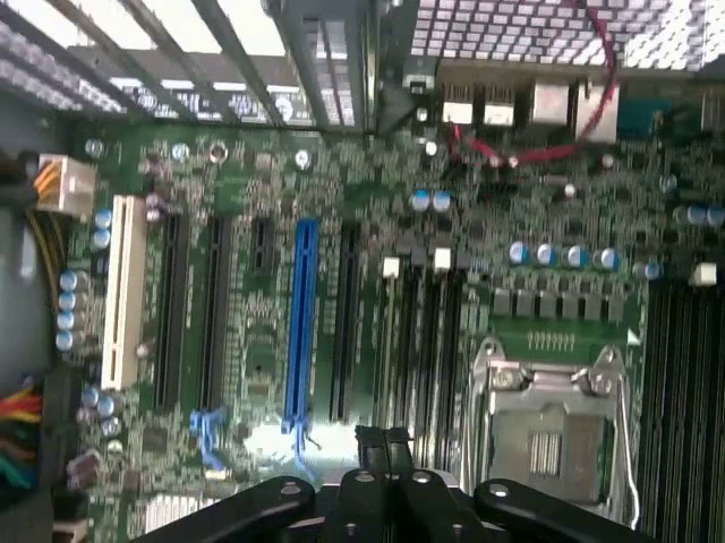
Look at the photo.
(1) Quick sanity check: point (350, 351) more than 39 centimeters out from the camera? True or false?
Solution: false
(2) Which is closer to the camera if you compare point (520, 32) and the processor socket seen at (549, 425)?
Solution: point (520, 32)
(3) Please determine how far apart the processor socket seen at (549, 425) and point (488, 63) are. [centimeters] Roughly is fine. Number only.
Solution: 16
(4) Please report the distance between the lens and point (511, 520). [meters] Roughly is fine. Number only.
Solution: 0.09
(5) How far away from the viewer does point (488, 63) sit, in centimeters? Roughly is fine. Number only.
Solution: 17
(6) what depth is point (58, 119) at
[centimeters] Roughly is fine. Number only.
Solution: 21
